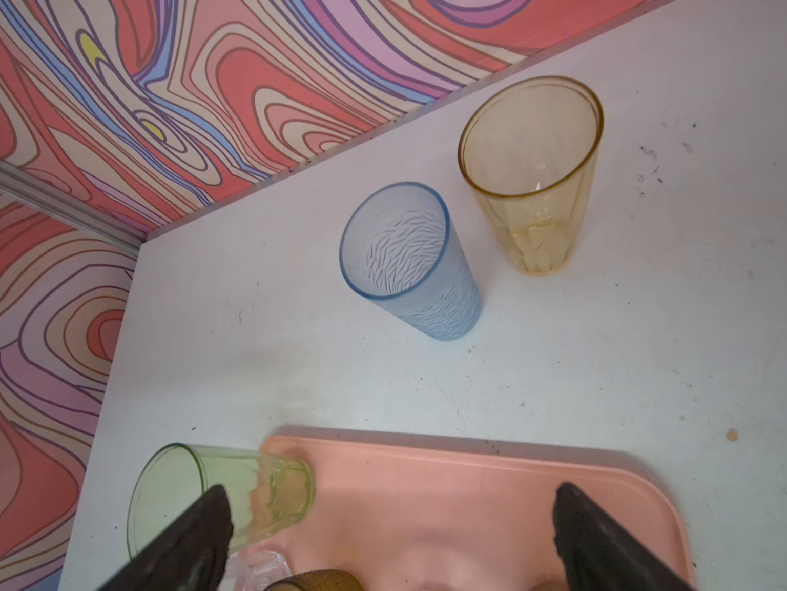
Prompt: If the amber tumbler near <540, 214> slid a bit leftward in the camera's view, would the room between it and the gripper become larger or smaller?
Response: smaller

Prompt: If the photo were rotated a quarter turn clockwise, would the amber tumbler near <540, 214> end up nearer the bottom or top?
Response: bottom

